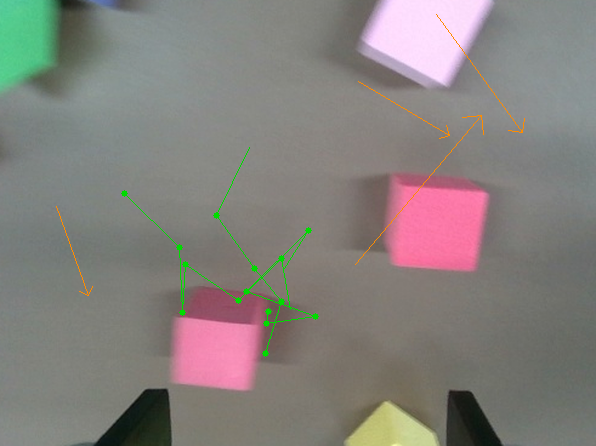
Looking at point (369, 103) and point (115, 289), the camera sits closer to point (369, 103).
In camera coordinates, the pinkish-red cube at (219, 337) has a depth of 37 cm.
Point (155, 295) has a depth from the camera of 43 cm.
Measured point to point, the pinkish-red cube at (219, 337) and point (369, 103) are 22 cm apart.
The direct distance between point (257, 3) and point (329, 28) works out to 6 cm.
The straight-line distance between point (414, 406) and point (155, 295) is 26 cm.
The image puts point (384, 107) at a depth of 37 cm.
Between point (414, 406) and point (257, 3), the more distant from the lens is point (414, 406).
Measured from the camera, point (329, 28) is 36 cm away.
